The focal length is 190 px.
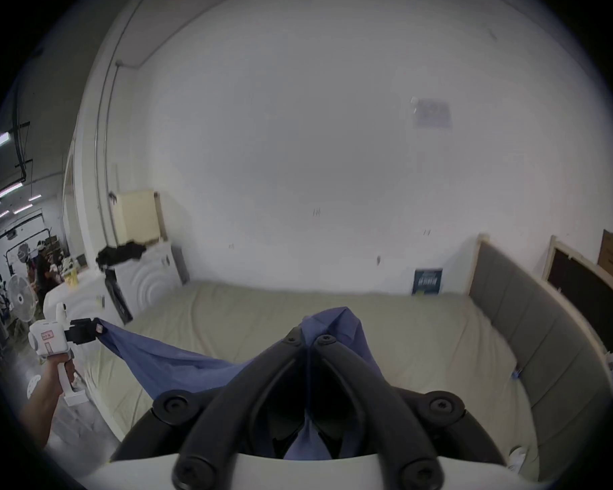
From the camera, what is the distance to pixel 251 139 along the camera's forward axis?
1011 millimetres

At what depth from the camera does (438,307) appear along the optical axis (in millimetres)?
810

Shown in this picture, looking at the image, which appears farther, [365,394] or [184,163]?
[184,163]

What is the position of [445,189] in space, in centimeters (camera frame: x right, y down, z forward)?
(74.0, -30.2, 81.7)

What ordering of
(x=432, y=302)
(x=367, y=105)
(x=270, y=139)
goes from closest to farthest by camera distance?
(x=367, y=105), (x=432, y=302), (x=270, y=139)

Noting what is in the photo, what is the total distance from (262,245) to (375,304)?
2.523 feet

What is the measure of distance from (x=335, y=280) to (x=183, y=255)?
4.326 ft

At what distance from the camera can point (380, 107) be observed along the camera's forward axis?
2.556 feet

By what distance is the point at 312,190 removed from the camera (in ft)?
3.34

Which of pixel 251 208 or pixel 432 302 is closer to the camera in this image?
pixel 432 302

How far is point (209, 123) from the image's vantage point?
3.412 feet

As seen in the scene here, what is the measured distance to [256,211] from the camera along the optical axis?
1.15 metres

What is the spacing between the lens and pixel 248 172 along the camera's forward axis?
42.54 inches

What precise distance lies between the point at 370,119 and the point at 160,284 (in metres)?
1.87

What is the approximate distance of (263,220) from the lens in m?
1.15

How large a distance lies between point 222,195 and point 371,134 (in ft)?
3.22

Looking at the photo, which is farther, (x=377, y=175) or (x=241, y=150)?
(x=241, y=150)

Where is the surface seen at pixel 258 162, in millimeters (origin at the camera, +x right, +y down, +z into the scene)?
(-284, -490, 1044)

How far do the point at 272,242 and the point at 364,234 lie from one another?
562 millimetres

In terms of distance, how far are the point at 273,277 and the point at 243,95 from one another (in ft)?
4.04

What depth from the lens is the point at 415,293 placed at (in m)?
1.01

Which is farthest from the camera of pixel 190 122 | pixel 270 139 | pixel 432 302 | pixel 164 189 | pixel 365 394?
pixel 164 189

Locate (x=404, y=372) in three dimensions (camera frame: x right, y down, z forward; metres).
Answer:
(0.343, 0.448, 0.511)
